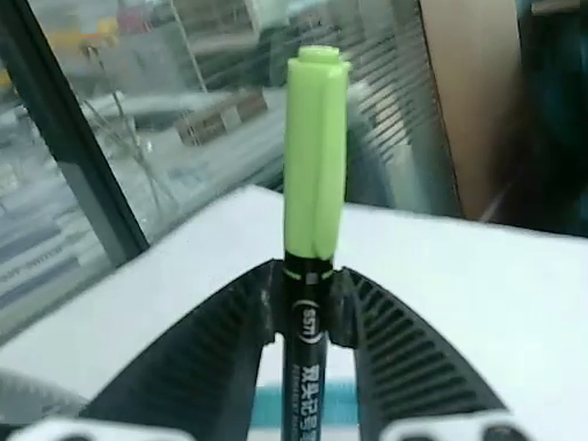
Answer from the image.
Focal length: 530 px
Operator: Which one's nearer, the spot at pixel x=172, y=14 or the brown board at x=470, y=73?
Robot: It looks like the spot at pixel x=172, y=14 is nearer.
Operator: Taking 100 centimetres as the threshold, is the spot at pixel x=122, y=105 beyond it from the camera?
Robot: no
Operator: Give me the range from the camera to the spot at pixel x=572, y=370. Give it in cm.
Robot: The camera is 38.5 centimetres from the spot at pixel x=572, y=370.
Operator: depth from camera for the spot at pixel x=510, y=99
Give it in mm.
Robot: 1230 millimetres.
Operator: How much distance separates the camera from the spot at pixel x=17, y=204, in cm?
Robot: Its depth is about 62.4 centimetres.
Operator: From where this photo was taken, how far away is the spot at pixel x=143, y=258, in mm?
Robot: The depth is 664 millimetres.
